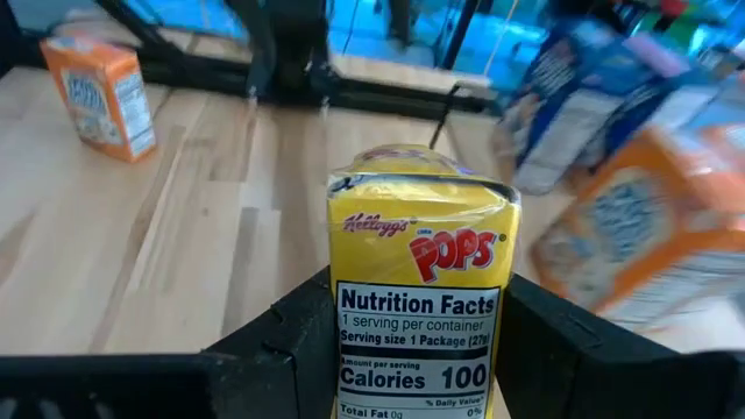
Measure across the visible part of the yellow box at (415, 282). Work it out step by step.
Actual size ~ 3.8 cm
Edges: (332, 282), (506, 282)
Size in pixels = 506 - 332 = 174 px
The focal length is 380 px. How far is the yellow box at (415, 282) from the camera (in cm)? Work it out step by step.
Depth = focal length * actual size / size in pixels = 380 * 3.8 / 174 = 8.3 cm
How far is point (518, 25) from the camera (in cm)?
308.8
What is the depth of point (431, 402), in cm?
8.4
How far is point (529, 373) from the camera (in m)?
0.07
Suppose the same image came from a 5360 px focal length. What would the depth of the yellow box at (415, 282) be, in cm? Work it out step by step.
Depth = focal length * actual size / size in pixels = 5360 * 3.8 / 174 = 117.1 cm
